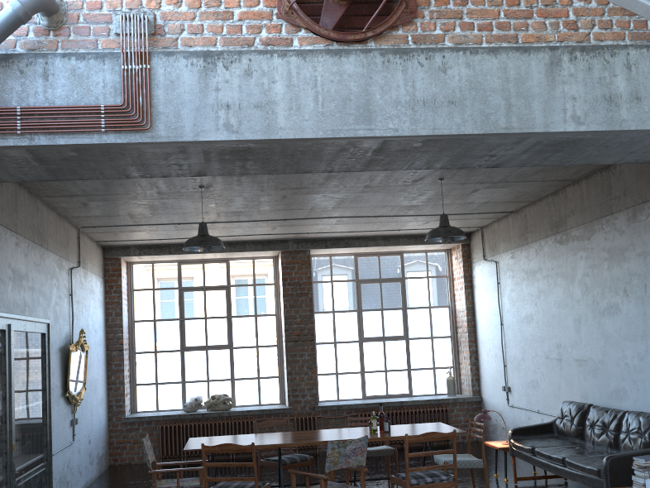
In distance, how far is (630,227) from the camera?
846 cm

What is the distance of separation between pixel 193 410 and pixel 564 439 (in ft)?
22.1

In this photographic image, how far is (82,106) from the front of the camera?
5131 millimetres

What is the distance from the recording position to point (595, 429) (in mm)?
8535

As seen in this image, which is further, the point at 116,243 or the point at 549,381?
the point at 116,243

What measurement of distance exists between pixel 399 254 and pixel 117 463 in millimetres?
6617

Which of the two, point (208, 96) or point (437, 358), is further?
point (437, 358)

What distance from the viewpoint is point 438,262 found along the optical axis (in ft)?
48.4

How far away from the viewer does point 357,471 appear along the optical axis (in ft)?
35.9

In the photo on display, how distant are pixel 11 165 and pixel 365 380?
386 inches

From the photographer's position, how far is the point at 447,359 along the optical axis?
47.6 ft

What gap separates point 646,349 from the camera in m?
8.20

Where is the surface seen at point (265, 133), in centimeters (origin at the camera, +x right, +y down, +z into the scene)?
(-43, -79, 530)

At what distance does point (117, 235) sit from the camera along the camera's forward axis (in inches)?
471

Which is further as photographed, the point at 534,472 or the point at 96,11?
the point at 534,472

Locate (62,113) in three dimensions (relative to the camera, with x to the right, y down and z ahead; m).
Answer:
(-1.84, -0.91, 5.12)

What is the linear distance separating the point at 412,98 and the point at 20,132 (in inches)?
110

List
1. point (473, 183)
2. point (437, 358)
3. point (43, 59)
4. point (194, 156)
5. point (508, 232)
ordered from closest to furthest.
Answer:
point (43, 59) → point (194, 156) → point (473, 183) → point (508, 232) → point (437, 358)

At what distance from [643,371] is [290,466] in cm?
429

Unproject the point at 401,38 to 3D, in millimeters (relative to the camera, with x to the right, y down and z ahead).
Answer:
(576, -1552, 5637)

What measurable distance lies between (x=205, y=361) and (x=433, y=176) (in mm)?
6830

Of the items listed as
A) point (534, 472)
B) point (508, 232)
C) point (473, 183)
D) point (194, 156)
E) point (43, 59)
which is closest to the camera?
point (43, 59)

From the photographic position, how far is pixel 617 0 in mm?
5830
